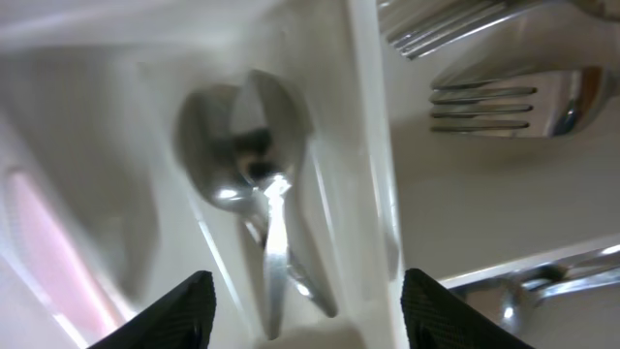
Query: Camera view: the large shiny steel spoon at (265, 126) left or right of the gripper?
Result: left
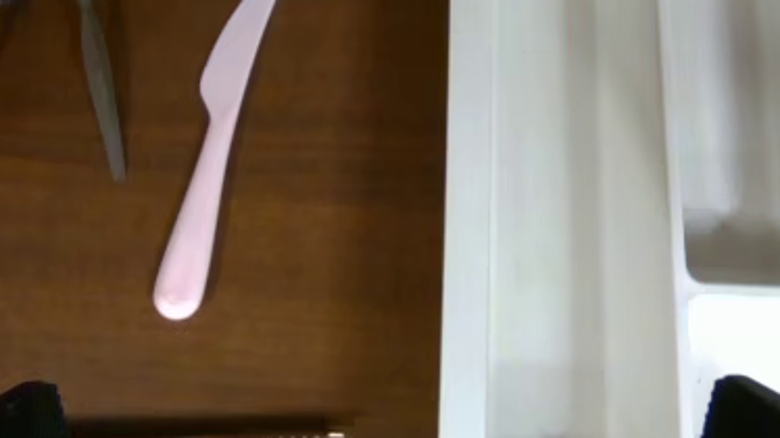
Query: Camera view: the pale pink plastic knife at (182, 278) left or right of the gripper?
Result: left
